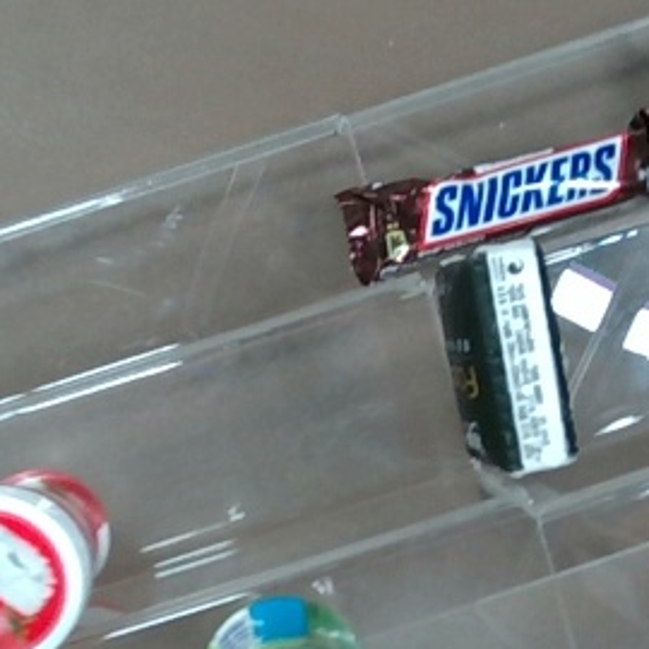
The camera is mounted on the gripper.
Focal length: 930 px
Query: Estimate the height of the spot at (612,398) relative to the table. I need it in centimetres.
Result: ~3.0 cm
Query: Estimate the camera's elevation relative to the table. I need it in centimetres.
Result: ~44.1 cm
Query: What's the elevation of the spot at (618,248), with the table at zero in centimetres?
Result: ~4.0 cm
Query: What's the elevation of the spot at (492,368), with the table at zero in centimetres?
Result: ~14.1 cm
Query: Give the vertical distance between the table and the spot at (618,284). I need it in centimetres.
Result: ~3.7 cm
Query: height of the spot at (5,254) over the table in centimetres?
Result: ~0.0 cm
